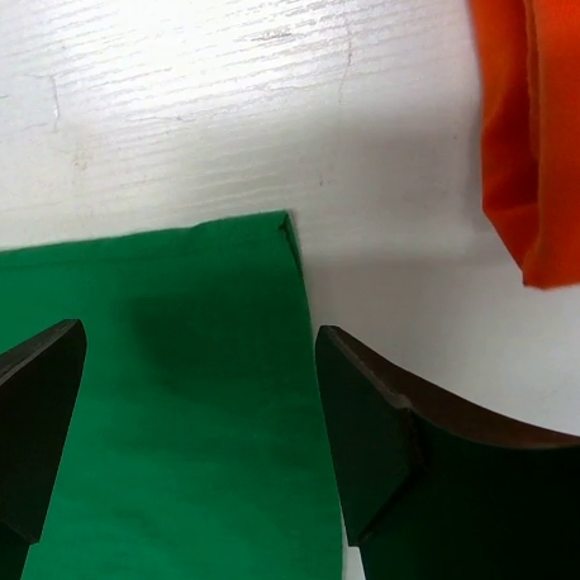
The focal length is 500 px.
**Quick one: fingertip distance to the green cloth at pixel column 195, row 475?
[1] 79 mm
[2] 51 mm
[3] 32 mm**
[1]

